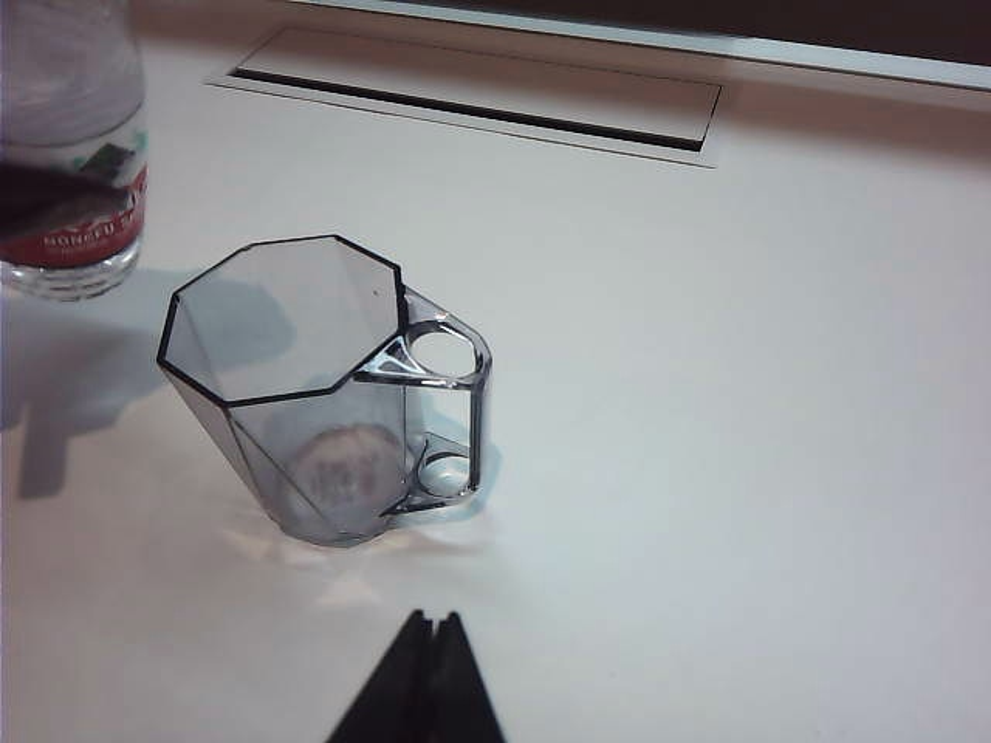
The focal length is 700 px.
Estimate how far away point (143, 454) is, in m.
0.319
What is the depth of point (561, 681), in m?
0.249
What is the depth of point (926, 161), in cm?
45.2
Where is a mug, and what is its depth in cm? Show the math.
Location: (287, 349)
Opposite edges: (244, 248), (432, 506)
Apparent span = √((432 - 244)² + (506 - 248)²) = 319 px
True span ≈ 12.0 cm
Distance = focal length × true span / apparent span = 700 × 12.0 / 319 = 26.3 cm
